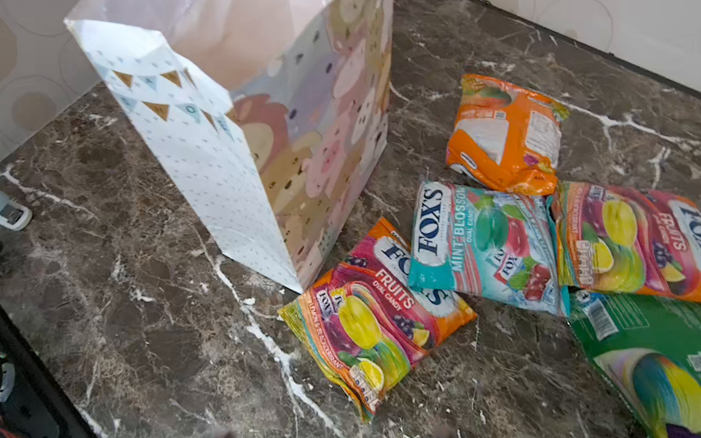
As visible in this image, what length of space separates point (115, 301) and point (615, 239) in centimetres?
51.1

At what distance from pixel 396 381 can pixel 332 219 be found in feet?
0.51

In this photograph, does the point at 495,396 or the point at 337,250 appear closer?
the point at 495,396

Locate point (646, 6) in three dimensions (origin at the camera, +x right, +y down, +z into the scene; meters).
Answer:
(0.373, -0.251, 0.519)

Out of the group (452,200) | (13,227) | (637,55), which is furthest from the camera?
(637,55)

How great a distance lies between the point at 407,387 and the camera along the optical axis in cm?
36.5

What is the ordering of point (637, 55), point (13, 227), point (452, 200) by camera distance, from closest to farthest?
point (452, 200)
point (13, 227)
point (637, 55)

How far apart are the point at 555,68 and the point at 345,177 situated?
35.9cm

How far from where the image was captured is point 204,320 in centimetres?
39.9

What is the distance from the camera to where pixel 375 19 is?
0.27 m

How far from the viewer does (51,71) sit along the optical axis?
1.845 ft

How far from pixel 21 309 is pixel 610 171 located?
0.68 metres

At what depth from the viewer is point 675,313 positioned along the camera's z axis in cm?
34.9

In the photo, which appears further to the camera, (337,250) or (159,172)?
(159,172)

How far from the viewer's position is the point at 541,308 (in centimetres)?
36.6

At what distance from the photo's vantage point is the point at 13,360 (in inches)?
14.83

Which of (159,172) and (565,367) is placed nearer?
(565,367)

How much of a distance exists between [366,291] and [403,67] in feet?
1.06

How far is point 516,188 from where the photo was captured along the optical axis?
1.433ft

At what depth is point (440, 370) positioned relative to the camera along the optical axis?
371mm

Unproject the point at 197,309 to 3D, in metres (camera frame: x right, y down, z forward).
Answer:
(-0.164, 0.091, 0.405)

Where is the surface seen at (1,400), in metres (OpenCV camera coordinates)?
(-0.336, 0.163, 0.351)

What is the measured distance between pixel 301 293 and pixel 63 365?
0.841ft
